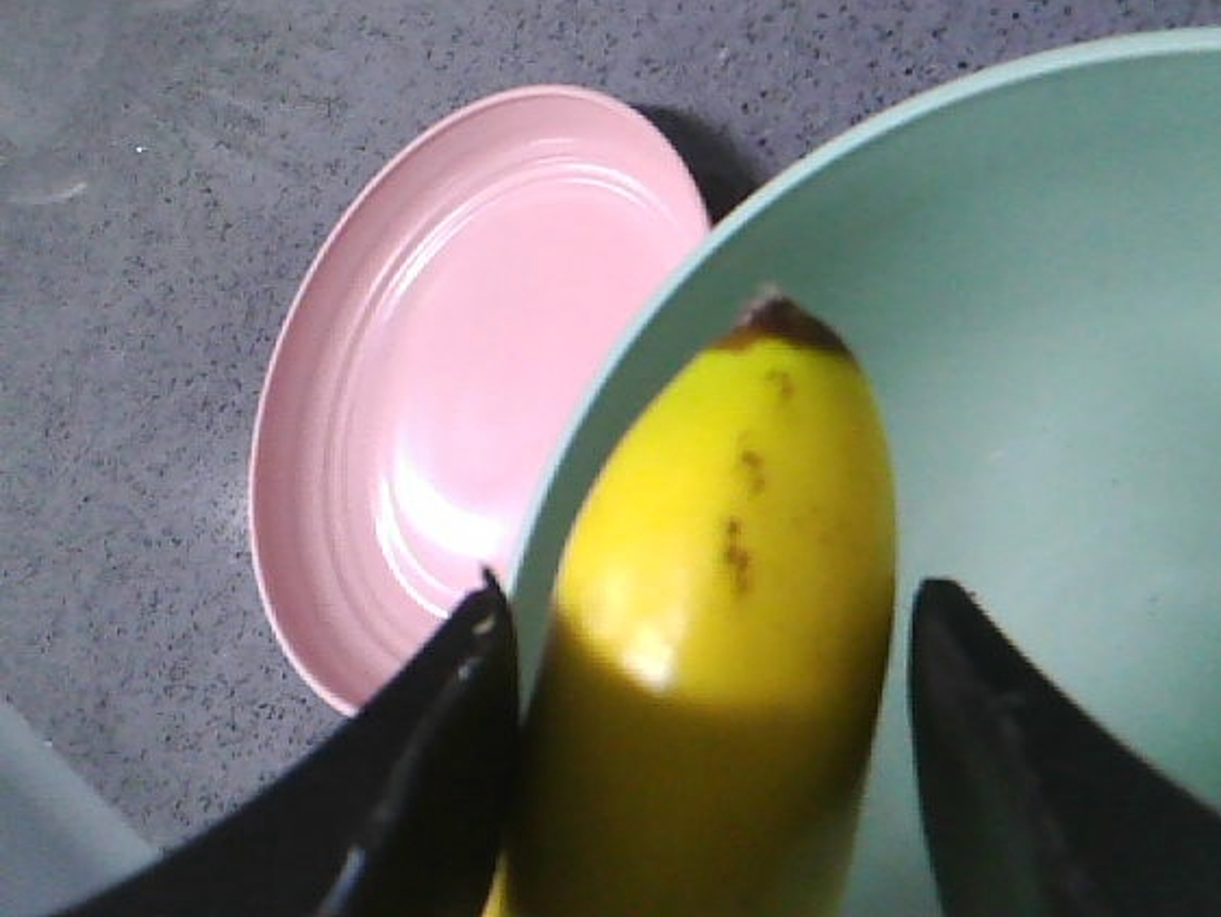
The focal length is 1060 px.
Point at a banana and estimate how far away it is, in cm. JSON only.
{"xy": [702, 715], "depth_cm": 9.3}
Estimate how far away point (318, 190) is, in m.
0.446
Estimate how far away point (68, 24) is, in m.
0.684
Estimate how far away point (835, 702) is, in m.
0.097
